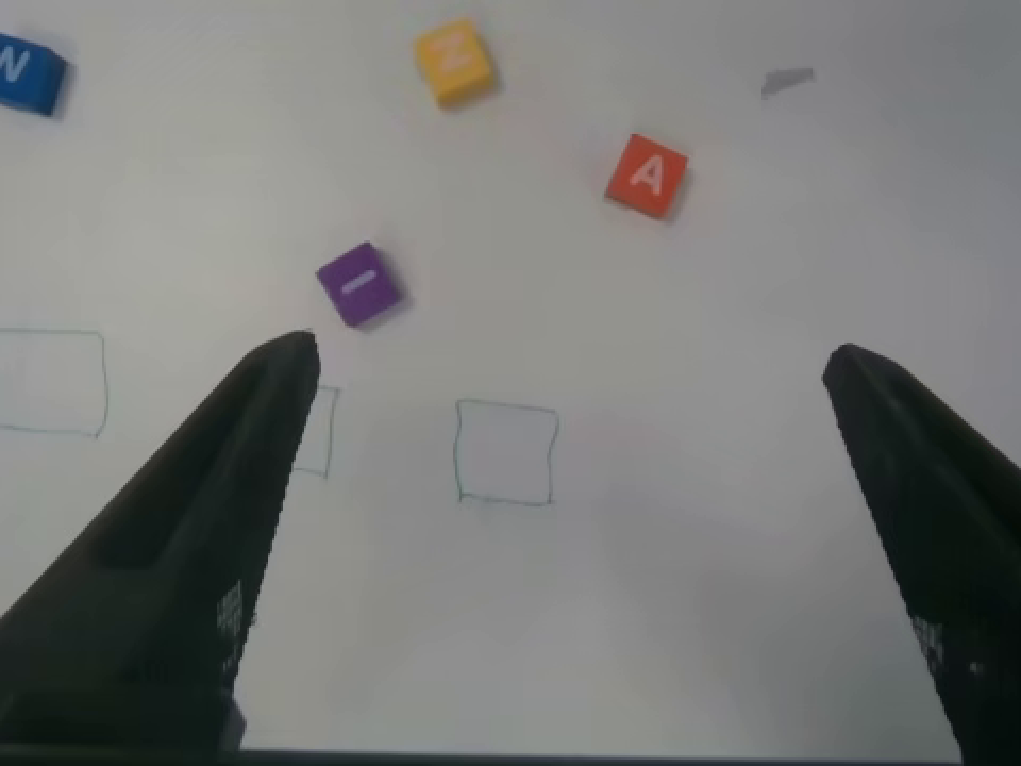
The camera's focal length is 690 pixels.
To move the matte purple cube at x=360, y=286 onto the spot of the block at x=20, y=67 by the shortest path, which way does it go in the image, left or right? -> left
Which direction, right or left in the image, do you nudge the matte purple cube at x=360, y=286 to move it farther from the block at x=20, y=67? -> right
